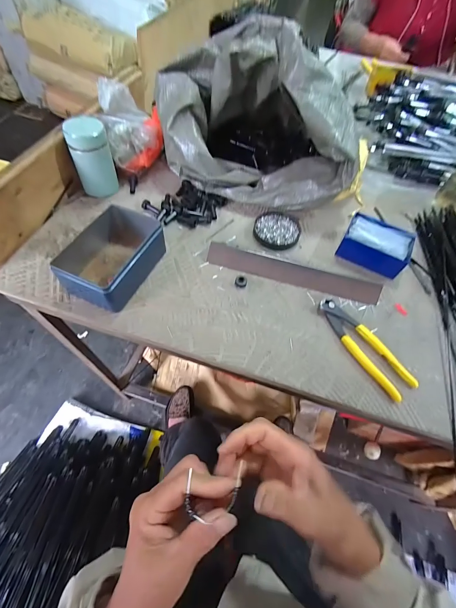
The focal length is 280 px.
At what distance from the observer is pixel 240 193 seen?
0.539 m

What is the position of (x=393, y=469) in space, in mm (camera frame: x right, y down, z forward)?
(589, 592, 1012)

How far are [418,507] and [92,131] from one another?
1417 mm

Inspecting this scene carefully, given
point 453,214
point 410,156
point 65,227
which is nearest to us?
point 65,227

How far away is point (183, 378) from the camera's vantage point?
3.480ft

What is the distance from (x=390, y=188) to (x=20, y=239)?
768 mm

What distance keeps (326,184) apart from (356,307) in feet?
0.724

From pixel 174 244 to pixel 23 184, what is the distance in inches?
9.50

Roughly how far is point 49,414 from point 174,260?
3.366 ft

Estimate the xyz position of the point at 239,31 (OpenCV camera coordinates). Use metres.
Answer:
(0.017, -0.412, 0.429)

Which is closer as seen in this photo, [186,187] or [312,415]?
[186,187]

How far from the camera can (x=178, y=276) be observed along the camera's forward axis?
45.9 centimetres

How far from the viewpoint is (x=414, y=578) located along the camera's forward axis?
0.817ft

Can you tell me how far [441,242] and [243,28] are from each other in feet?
1.614

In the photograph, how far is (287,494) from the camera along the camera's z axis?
0.677 ft

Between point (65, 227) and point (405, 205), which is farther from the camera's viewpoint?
point (405, 205)

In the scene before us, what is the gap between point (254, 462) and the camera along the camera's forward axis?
0.257 m

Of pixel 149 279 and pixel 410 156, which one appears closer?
pixel 149 279

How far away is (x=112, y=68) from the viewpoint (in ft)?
6.117

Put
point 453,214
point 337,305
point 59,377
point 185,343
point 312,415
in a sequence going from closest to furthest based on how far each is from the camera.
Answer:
point 185,343 < point 337,305 < point 453,214 < point 312,415 < point 59,377

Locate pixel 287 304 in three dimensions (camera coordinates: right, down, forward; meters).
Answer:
(0.093, 0.000, 0.448)

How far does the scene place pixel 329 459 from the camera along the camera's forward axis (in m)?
0.953

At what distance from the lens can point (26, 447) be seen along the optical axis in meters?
1.029
